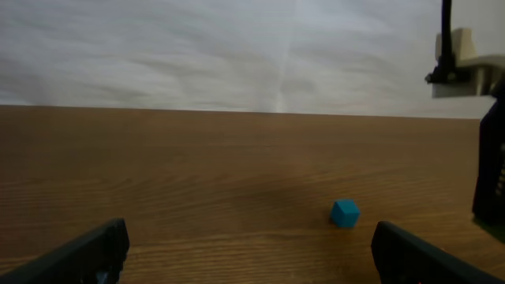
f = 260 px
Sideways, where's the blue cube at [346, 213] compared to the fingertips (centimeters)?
right: 12.0 centimeters
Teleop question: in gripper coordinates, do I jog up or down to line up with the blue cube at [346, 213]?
down
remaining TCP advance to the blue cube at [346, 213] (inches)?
7.9 inches
